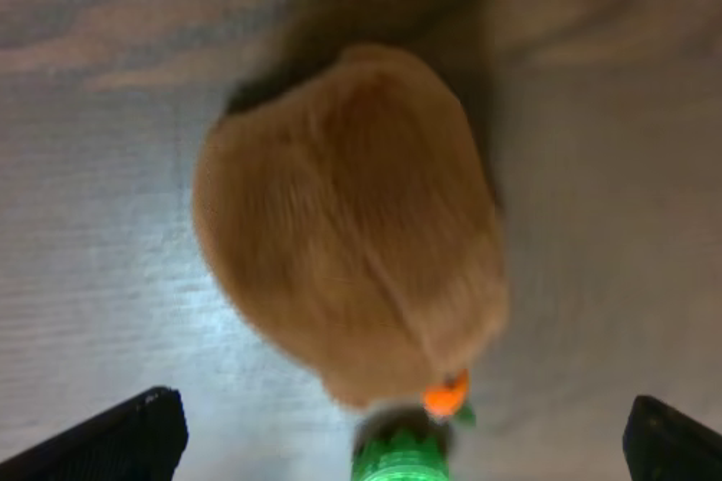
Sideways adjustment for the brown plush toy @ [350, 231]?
left by 0.4 in
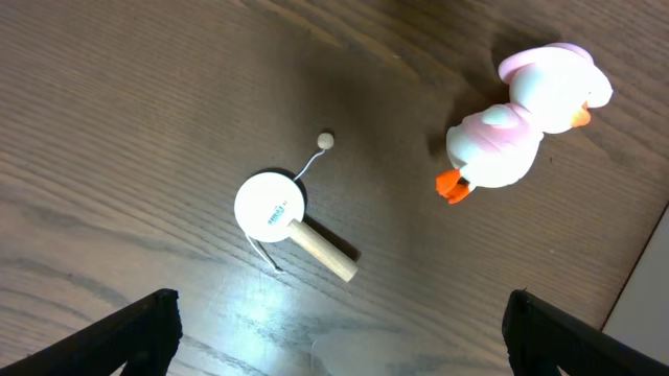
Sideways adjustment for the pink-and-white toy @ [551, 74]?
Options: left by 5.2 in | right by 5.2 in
right by 5.2 in
